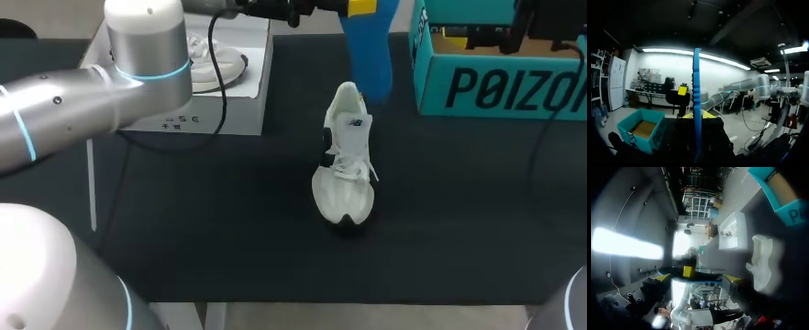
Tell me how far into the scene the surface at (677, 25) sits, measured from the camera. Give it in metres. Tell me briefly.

Approximately 1.91 meters.

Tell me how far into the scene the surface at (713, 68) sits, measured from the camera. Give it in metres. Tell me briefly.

Approximately 3.37 meters.

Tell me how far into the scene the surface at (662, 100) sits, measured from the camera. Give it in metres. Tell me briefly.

Approximately 2.77 meters.

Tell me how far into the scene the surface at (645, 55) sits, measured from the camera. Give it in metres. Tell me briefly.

Approximately 2.52 meters.

